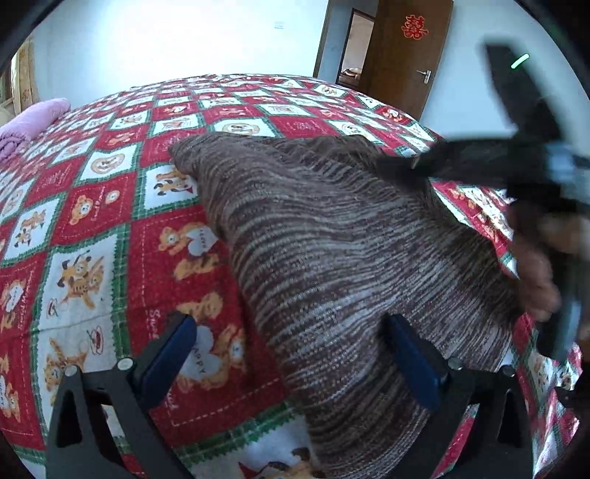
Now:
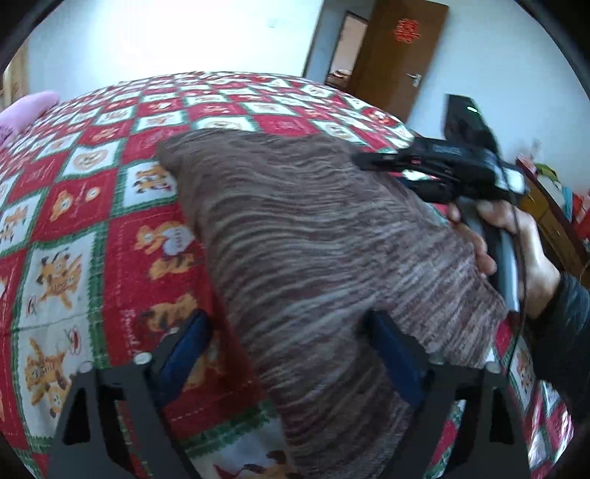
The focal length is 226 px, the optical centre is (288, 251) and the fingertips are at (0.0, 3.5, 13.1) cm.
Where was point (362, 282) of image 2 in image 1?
[384, 282]
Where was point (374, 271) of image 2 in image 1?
[396, 271]
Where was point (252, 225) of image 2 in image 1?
[274, 228]
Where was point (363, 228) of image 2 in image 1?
[384, 228]
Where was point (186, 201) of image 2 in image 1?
[206, 204]
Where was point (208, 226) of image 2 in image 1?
[230, 231]
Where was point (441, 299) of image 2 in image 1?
[461, 296]
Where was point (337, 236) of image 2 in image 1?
[359, 237]
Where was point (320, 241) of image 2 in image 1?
[342, 241]
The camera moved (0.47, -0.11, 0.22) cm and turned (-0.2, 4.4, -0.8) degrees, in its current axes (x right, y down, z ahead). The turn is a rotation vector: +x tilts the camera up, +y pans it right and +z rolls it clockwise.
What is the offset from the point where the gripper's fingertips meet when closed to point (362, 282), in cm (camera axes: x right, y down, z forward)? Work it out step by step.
In image 1: (384, 282)
Lens distortion: small
With the camera's turn undone = (384, 282) rotated by (0.2, -4.4, 0.8) degrees = (364, 281)
Shift in x = 364 - 362 = 2 px, too small to triangulate
Depth ~ 11.1 cm
Right of the camera ~ 3.8 cm
Down from the camera ~ 1.6 cm
From the fingertips = (right, down, depth) - fingertips = (3.8, 1.6, 11.1) - (0.0, 3.5, 13.1) = (3.8, -1.9, -2.0) cm
Would the fingertips close on that exact spot? no
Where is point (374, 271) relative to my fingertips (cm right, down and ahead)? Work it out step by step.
In image 1: (396, 271)
Lens distortion: small
With the camera's turn undone = (396, 271) rotated by (0.2, -4.4, 0.8) degrees = (375, 271)
Shift in x = 375 - 374 = 1 px, too small to triangulate
Depth ~ 11.7 cm
Right of the camera ~ 4.7 cm
Down from the camera ~ 1.1 cm
From the fingertips = (right, down, depth) - fingertips = (4.7, 1.1, 11.7) - (0.0, 3.5, 13.1) = (4.7, -2.4, -1.4) cm
Would the fingertips close on that exact spot? no
